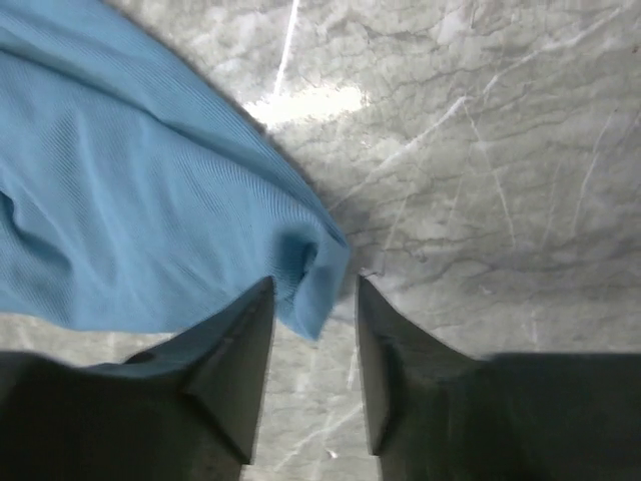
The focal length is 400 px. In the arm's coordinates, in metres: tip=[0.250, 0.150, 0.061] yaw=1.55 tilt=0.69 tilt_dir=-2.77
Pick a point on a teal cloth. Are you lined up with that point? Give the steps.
Teal cloth: pixel (147, 205)
Going straight down, the gripper lands at: (342, 259)
Gap right in the image: about -0.101 m
Gap up in the image: about 0.022 m
Image right, in the arm's axes = (cos(yaw), sin(yaw)) = (cos(1.55), sin(1.55)) = (0.021, 1.000)
Image up, in the arm's axes = (-sin(yaw), cos(yaw)) = (-1.000, 0.021)
Move = gap right * image right + gap up * image up = -0.101 * (0.021, 1.000) + 0.022 * (-1.000, 0.021) = (-0.024, -0.101) m
Goal = tip + move = (0.250, 0.150) + (-0.024, -0.101) = (0.226, 0.049) m
Length of the move = sqrt((-0.024)^2 + (-0.101)^2) = 0.104 m
Lined up (within 0.02 m)? 0.104 >= 0.02, so no
